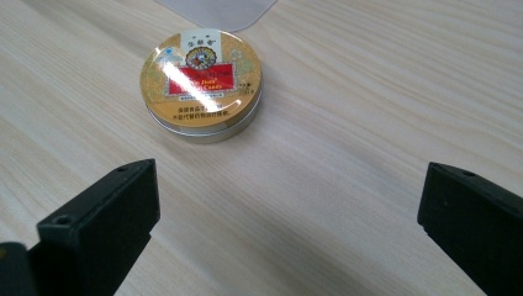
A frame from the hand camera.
What gripper opening do I need for the round candy tin? Give it in millimeters.
67 millimeters

Estimate how far from the lens the round candy tin is. Give it in millimeters.
152 millimeters

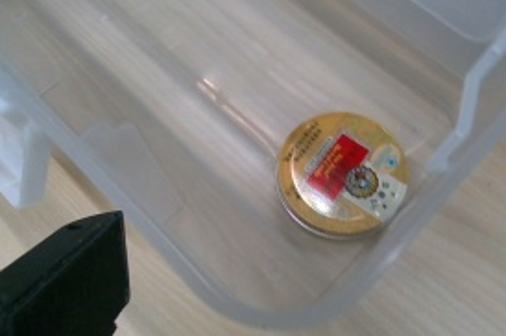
Estimate how far from the lens the box is. Give it in millimeters.
263 millimeters

